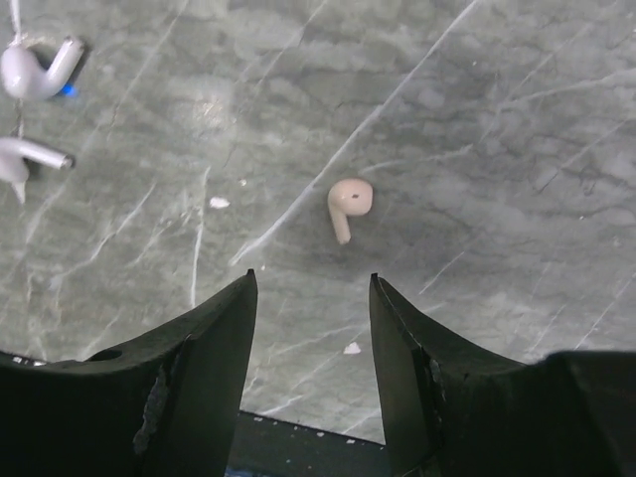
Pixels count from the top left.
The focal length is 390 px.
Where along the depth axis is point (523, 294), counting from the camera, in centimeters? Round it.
~19 centimeters.
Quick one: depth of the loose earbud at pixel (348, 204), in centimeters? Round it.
~16 centimeters.
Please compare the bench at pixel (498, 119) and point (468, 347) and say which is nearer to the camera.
Point (468, 347).
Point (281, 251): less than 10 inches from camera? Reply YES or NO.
YES.
